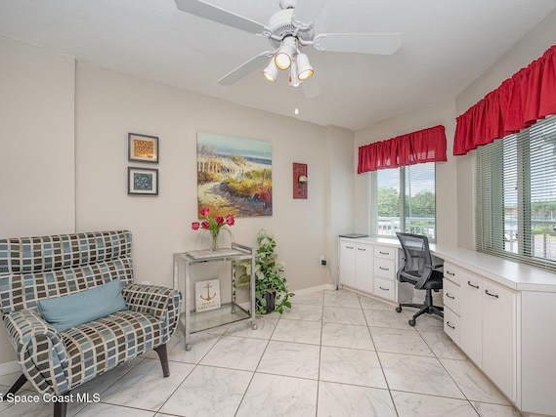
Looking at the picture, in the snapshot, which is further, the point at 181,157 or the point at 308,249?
the point at 308,249

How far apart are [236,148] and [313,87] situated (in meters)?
1.39

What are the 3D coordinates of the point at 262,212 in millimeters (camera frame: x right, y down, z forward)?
(-199, 49, 3208)

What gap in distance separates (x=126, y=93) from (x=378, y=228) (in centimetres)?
364

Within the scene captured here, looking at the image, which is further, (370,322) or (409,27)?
(370,322)

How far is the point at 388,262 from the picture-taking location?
3130 millimetres

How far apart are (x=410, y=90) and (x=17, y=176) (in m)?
3.67

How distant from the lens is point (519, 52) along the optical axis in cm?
194

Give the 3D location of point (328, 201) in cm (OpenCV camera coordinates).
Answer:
(77, -11, 379)

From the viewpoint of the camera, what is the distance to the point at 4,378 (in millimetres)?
1837

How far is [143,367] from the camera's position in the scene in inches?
76.8

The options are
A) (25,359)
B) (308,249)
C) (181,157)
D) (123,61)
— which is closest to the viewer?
(25,359)

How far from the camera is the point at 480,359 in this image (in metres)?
1.78

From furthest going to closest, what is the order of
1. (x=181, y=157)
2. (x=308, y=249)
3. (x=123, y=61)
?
(x=308, y=249) → (x=181, y=157) → (x=123, y=61)

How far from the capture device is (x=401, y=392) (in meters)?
1.68

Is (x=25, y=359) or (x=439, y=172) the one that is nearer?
(x=25, y=359)

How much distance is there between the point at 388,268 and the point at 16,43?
13.5 feet

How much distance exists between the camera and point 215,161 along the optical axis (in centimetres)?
286

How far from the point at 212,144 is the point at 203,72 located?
2.40 feet

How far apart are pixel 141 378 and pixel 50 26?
103 inches

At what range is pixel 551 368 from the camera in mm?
1408

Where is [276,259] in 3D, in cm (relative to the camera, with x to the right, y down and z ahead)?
(-2, 69, 338)

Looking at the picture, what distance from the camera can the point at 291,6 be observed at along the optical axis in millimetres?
1292
